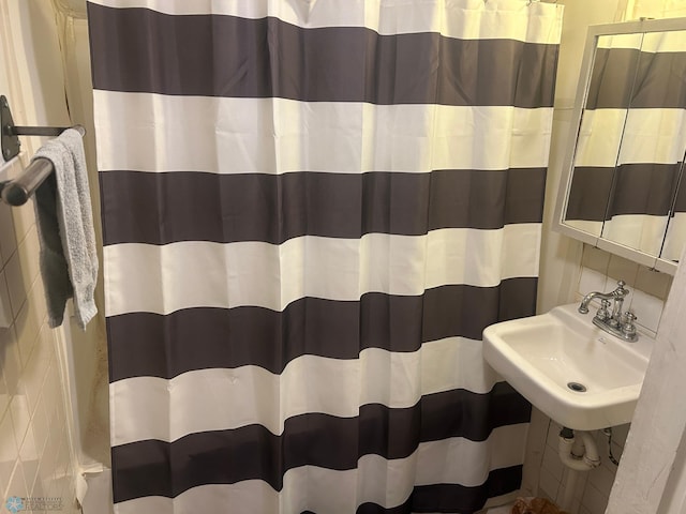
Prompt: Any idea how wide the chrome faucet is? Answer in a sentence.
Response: I'd estimate 17 centimetres.

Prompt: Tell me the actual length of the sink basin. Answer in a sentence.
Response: I'd guess 43 centimetres.

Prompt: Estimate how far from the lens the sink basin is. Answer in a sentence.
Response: The sink basin sits about 182 centimetres away.

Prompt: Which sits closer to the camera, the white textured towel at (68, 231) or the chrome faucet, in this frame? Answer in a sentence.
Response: The white textured towel is closest.

